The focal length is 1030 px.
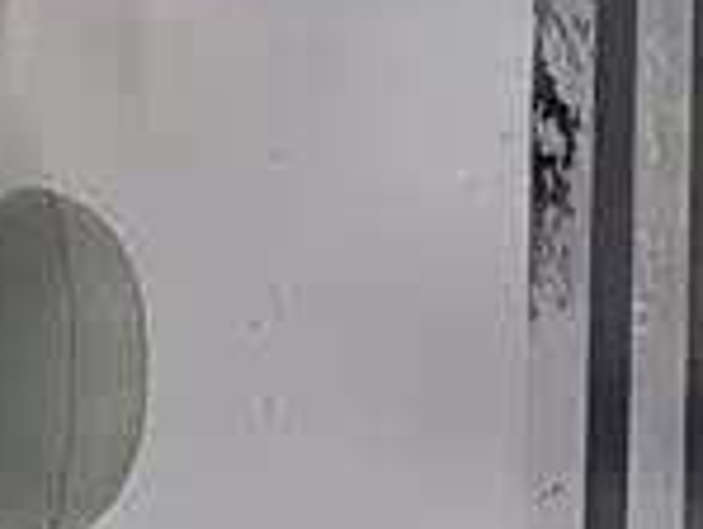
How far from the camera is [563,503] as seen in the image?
2562 mm

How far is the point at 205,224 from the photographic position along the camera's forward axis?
1.088 ft

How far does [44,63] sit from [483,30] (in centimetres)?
27.9

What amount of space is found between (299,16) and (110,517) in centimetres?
19.6

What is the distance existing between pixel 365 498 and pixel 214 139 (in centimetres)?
15.6

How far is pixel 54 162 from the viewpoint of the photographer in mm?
280

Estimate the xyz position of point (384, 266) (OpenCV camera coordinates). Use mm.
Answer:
(12, 2, 423)

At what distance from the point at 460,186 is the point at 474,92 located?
0.159 ft

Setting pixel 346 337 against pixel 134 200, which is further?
pixel 346 337

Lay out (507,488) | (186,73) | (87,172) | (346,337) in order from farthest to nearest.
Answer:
1. (507,488)
2. (346,337)
3. (186,73)
4. (87,172)

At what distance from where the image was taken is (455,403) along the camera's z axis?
469 mm

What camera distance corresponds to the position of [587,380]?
2714 millimetres

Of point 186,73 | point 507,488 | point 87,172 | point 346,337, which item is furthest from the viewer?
point 507,488

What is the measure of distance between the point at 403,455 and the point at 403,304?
63 millimetres

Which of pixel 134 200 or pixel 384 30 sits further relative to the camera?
pixel 384 30

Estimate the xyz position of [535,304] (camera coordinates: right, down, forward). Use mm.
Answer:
(420, 98, 2464)

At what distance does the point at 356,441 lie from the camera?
15.67 inches

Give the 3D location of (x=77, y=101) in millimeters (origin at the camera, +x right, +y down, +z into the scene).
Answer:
(-78, -46, 289)

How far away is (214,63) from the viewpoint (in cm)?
34.1

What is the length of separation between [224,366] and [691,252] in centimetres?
340.5

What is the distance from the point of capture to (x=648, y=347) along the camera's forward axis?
10.291ft

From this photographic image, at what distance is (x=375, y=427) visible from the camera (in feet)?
1.351
